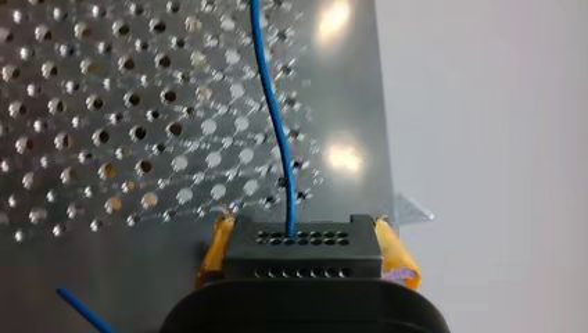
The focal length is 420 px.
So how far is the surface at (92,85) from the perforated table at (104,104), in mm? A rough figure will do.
12
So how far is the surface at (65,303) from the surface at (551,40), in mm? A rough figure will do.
367
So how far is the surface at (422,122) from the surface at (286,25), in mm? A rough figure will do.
114
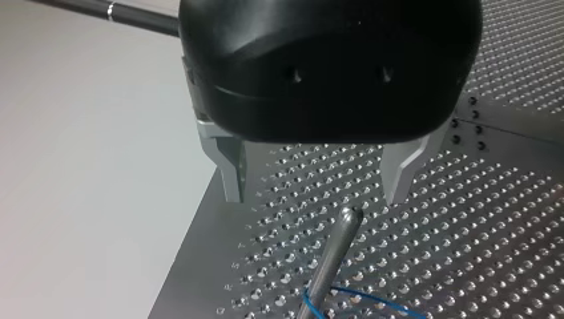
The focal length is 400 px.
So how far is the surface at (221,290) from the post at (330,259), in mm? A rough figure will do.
136
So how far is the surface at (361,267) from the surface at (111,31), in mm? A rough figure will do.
479
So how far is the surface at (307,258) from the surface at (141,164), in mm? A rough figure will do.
195
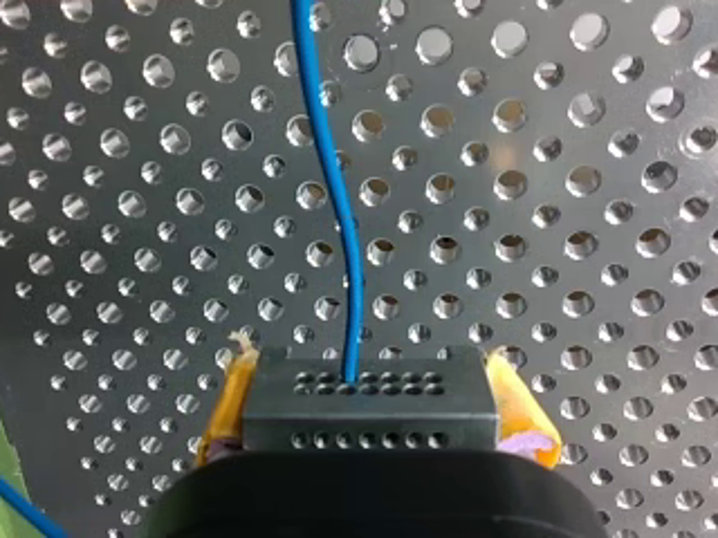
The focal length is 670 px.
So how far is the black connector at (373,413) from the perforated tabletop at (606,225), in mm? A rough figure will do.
124
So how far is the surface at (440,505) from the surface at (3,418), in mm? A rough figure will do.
250
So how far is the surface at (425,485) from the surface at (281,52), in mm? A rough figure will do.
143
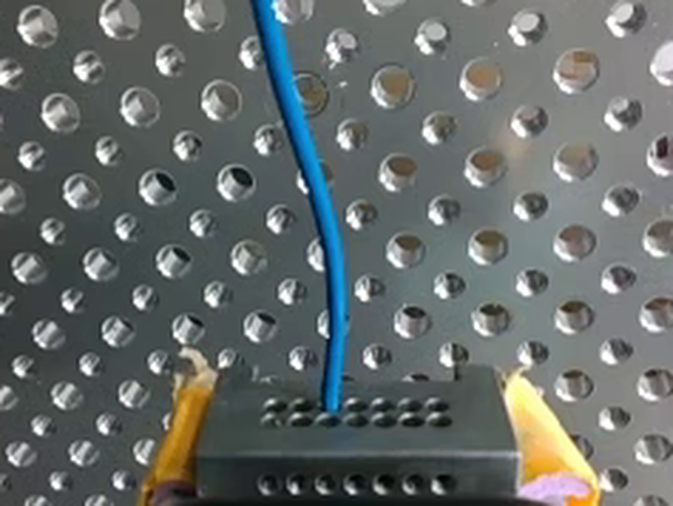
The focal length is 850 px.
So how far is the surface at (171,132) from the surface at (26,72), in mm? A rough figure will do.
36
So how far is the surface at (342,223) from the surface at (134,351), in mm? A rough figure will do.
71
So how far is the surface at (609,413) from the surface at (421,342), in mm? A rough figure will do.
54
